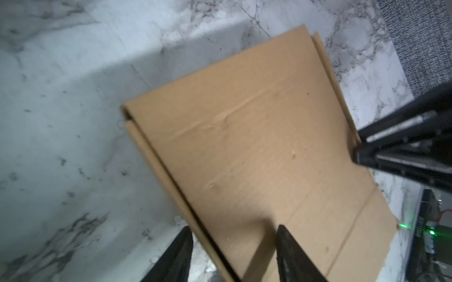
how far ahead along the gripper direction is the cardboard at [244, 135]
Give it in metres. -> 0.018 m.
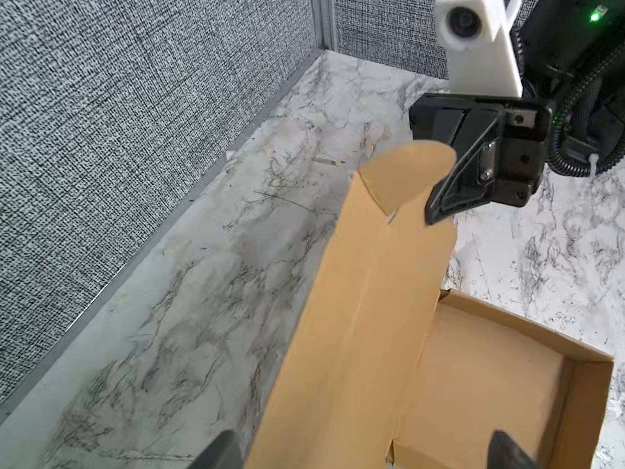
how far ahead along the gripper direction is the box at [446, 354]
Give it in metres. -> 0.218 m.
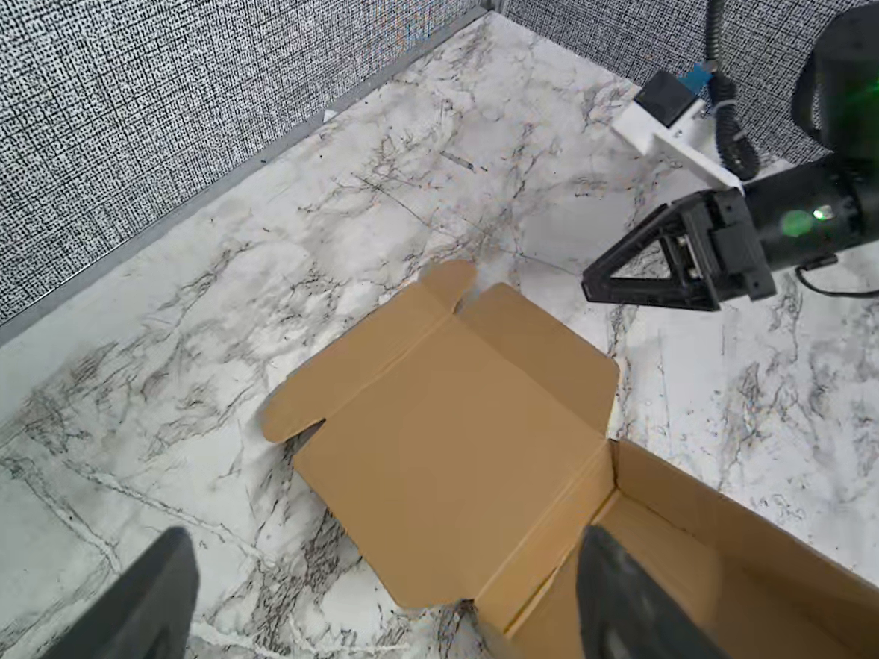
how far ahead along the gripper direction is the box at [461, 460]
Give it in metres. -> 0.170 m.
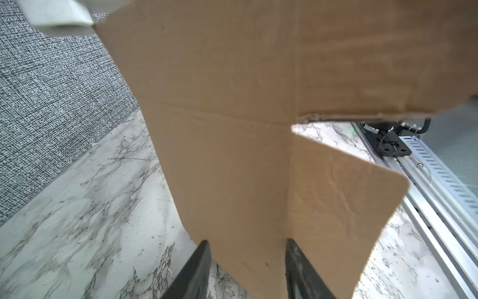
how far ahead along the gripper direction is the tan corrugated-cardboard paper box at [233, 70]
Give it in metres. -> 0.016 m.
